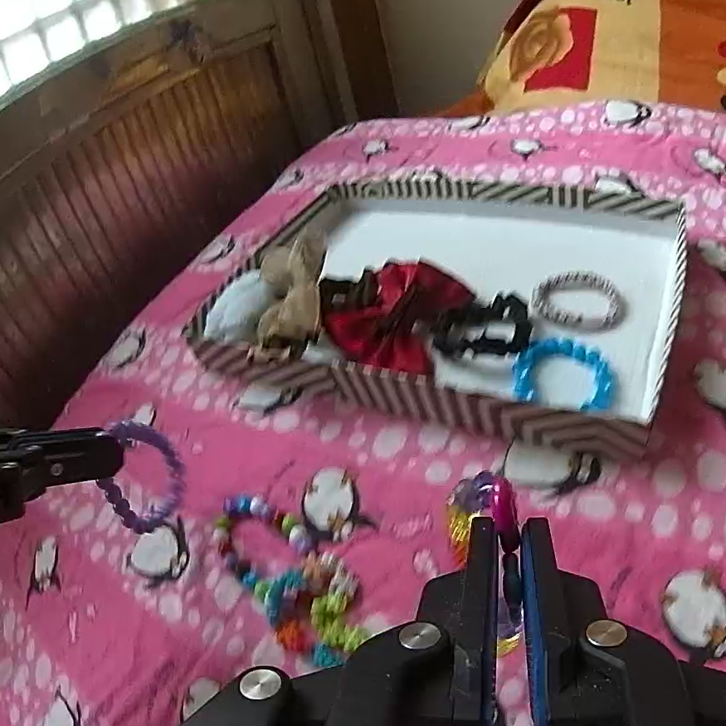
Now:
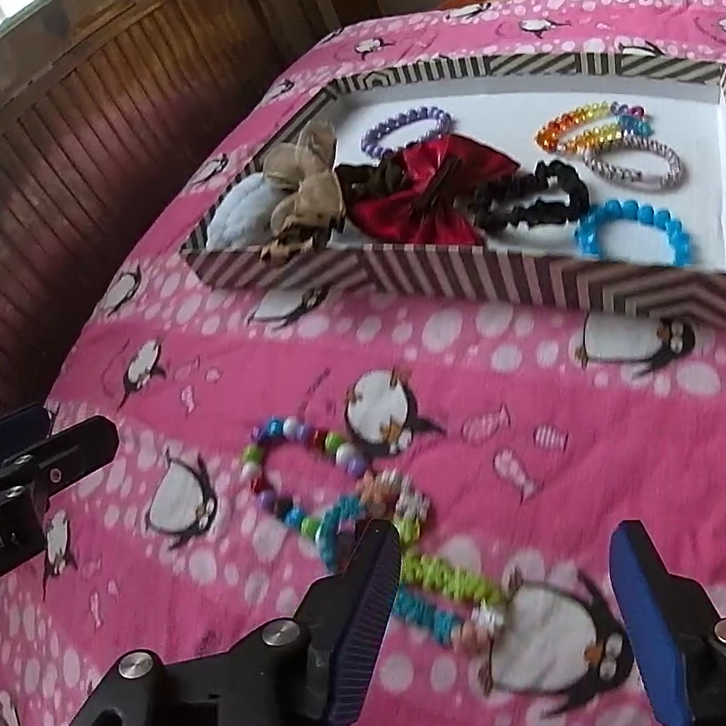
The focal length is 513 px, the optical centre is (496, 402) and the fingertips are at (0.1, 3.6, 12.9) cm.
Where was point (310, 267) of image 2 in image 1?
[288, 371]
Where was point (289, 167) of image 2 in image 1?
[281, 272]
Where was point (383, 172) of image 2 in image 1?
[362, 287]
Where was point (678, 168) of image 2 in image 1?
[617, 309]
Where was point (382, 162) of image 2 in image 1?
[362, 278]
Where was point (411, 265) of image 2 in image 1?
[369, 385]
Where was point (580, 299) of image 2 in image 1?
[504, 430]
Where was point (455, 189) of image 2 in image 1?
[415, 314]
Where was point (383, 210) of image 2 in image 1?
[353, 326]
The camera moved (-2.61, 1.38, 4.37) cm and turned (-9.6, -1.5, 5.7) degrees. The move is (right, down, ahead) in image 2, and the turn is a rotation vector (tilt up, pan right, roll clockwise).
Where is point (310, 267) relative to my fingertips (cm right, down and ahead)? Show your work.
Match in image 1: (288, 371)
Lens distortion: too large to triangulate
Depth ≈ 25.0 cm
Right of the camera ≈ -9.7 cm
Down from the camera ≈ -7.1 cm
From the fingertips = (right, down, depth) - fingertips = (-9.7, -7.1, 25.0) - (0.1, 3.6, 12.9) = (-9.8, -10.7, 12.1) cm
Is that point where the fingertips would close? no
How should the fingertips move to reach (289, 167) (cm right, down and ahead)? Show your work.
Match in image 1: (281, 272)
Lens distortion: too large to triangulate
Depth ≈ 27.4 cm
Right of the camera ≈ -12.8 cm
Down from the camera ≈ -14.5 cm
From the fingertips = (right, down, depth) - fingertips = (-12.8, -14.5, 27.4) - (0.1, 3.6, 12.9) = (-12.9, -18.1, 14.5) cm
Is that point where the fingertips would close? no
